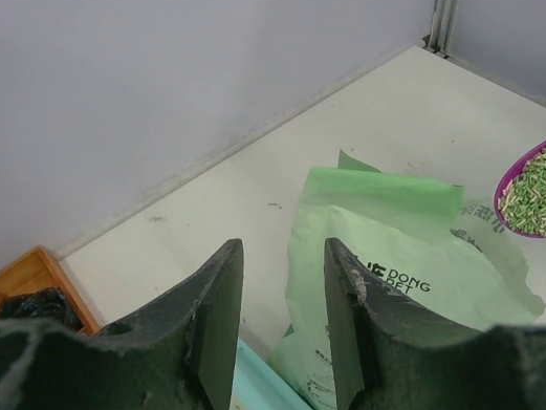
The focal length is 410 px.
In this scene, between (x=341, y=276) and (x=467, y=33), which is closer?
(x=341, y=276)

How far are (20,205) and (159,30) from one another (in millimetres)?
299

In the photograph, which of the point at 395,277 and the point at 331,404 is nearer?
the point at 395,277

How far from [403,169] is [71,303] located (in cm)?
52.5

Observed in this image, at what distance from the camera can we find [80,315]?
0.531 m

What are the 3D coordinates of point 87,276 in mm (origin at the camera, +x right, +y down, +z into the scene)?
(-277, 106, 622)

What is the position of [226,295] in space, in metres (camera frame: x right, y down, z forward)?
(-0.012, 0.023, 0.105)

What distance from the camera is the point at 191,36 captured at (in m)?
0.557

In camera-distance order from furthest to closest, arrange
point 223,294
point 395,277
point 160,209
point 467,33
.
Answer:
point 467,33 → point 160,209 → point 395,277 → point 223,294

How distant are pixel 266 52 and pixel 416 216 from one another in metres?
0.463

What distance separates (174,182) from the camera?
695mm

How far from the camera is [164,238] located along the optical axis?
64.5 centimetres

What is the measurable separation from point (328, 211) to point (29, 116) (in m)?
0.406

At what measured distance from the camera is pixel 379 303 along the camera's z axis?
86 mm

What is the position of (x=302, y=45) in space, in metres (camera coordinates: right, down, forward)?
(0.050, -0.271, 0.687)

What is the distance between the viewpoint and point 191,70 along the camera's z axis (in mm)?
590

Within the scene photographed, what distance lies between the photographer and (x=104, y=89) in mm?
531

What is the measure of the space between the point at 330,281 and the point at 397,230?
186 millimetres

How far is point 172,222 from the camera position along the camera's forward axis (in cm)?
66.2

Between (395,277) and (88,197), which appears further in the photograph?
(88,197)

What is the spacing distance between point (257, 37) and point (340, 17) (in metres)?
0.175

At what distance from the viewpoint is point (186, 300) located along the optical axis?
9.1 cm

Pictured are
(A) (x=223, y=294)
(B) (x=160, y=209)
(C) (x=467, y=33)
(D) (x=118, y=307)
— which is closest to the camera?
(A) (x=223, y=294)
